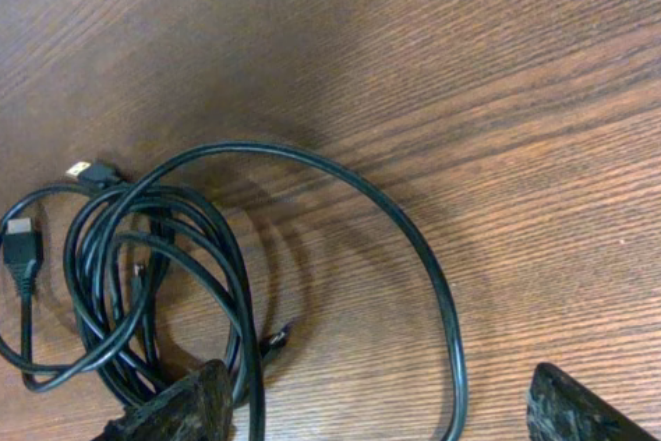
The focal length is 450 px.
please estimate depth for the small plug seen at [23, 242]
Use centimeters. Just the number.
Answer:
31
